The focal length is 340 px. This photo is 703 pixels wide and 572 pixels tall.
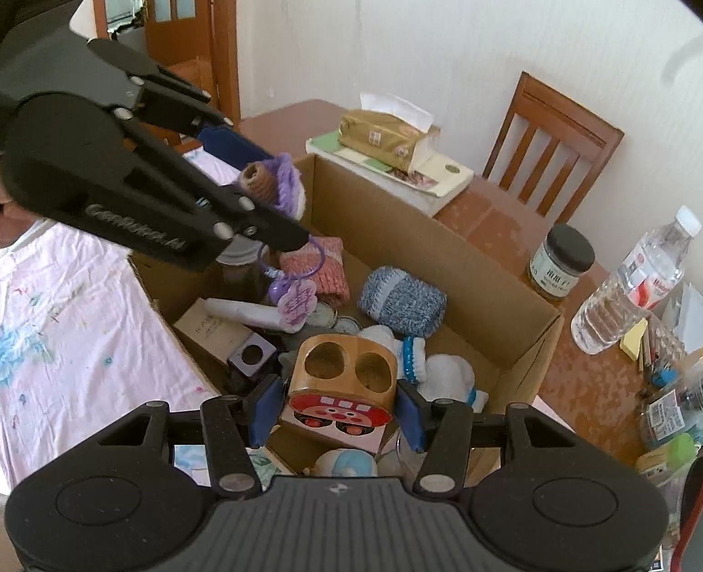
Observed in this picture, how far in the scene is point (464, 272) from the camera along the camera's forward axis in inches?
11.41

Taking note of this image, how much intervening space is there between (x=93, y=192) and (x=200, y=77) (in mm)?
670

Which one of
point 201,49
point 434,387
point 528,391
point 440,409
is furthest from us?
point 201,49

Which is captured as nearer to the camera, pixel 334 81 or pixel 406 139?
pixel 406 139

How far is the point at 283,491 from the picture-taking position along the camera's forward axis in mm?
51

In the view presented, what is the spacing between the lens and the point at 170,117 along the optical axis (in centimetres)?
14.0

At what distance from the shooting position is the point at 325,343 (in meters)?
0.12

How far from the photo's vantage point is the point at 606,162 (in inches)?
30.93

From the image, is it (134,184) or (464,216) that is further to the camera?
(464,216)

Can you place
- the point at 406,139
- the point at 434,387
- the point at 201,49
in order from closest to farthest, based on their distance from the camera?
1. the point at 434,387
2. the point at 406,139
3. the point at 201,49

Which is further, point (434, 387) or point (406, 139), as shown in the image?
point (406, 139)

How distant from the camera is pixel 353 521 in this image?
0.04 meters

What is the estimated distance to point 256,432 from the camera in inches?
3.51

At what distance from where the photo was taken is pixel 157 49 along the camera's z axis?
1692mm

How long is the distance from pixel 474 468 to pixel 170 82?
0.902ft

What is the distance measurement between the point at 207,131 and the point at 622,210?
1.23 metres

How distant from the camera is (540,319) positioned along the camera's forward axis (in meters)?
0.25

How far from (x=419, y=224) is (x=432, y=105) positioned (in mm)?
1147

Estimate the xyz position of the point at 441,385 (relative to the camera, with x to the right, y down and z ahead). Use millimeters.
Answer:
(73, 79, 257)

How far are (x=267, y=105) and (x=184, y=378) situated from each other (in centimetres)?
204.0

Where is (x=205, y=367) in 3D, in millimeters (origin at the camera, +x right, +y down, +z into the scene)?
(-130, 71, 276)

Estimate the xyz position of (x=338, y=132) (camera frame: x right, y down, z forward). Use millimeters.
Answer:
(-21, -264, 544)

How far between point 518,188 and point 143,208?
1251 mm
